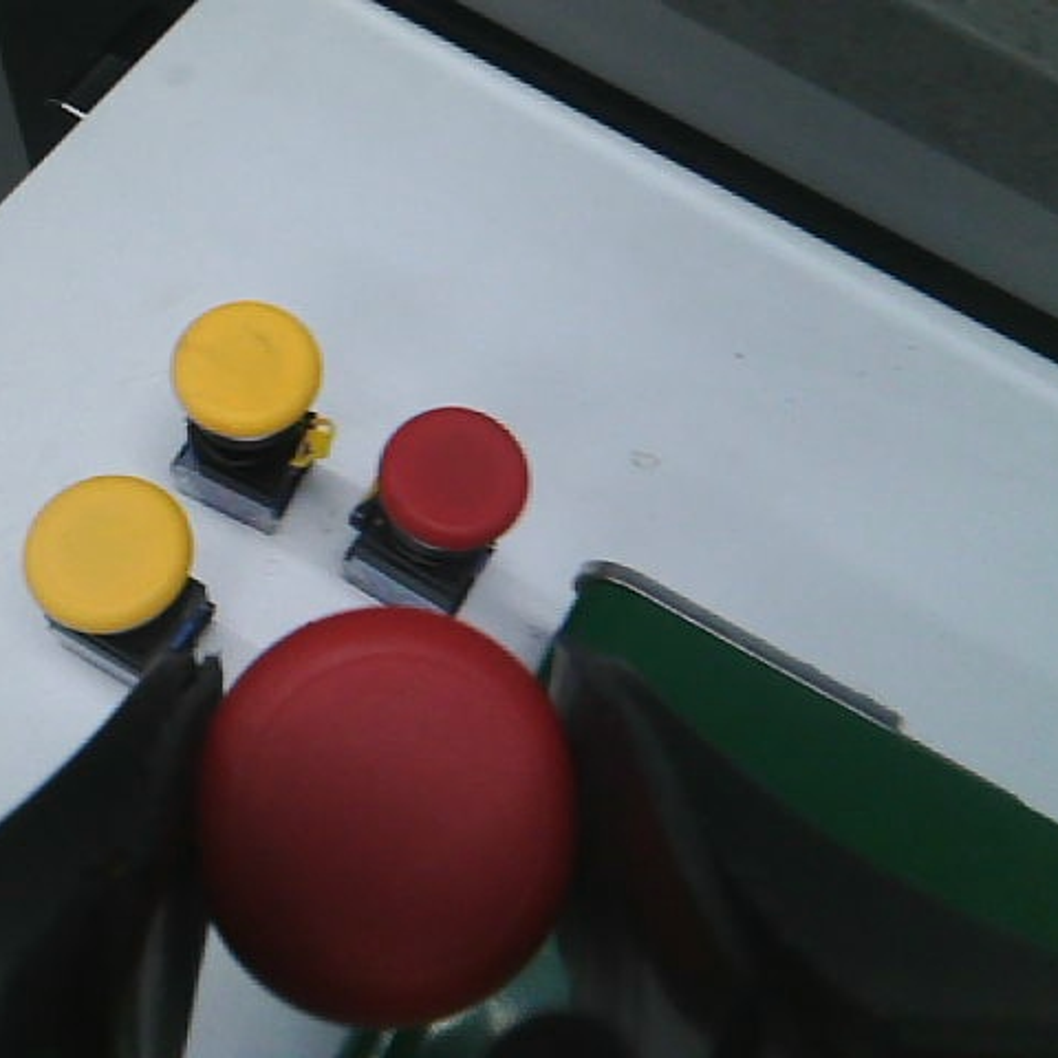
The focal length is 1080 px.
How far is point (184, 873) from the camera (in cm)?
9.9
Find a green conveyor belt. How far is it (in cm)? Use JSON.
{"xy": [821, 772], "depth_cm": 25.1}
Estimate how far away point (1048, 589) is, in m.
0.35
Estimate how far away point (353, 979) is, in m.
0.10
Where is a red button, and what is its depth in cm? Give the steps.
Pixel: (384, 812)
Edges: (199, 824), (571, 810)
Size in pixels = sqrt((571 - 199)^2 + (824 - 810)^2) = 372 px
Real size: about 3.5 cm
Depth = focal length * real size / size in pixels = 1080 * 3.5 / 372 = 10.2 cm
